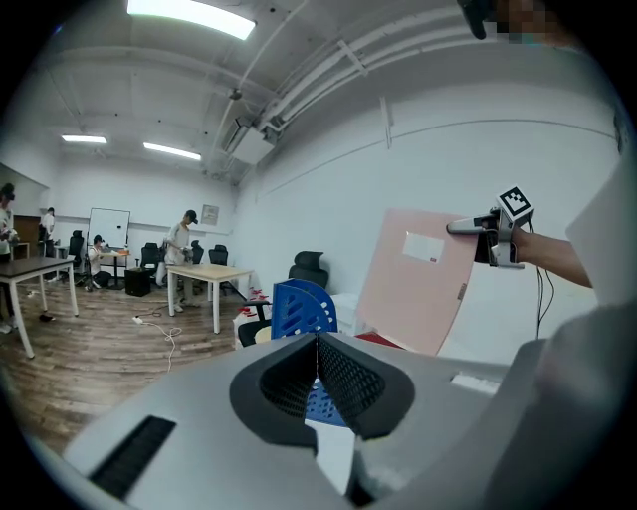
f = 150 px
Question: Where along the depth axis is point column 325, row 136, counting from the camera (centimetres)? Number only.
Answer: 158.4

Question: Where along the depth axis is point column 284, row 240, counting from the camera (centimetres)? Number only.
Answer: 200.1

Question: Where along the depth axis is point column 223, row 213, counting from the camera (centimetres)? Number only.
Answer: 396.1

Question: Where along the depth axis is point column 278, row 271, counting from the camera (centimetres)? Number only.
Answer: 205.7

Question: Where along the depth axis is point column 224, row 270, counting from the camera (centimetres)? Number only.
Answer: 216.9

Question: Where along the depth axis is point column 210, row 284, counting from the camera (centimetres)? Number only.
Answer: 258.8

